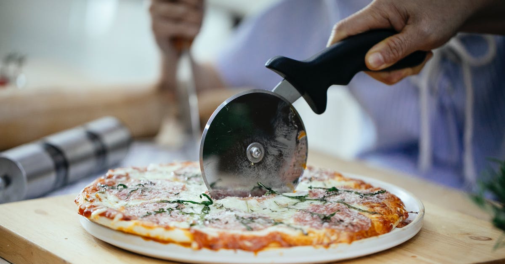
Operator: In the real world which is larger: the pizza cutter or the pizza at <239, 217>?
Robot: the pizza
Operator: how far away is the pizza cutter at <274, 122> from the black plastic handle at <335, 65>
Use m.
Robot: 0.081 metres
Operator: Determine whether the pizza cutter is narrower than 0.12 metres. Write 1 for yes and 0 for no.
Robot: 1
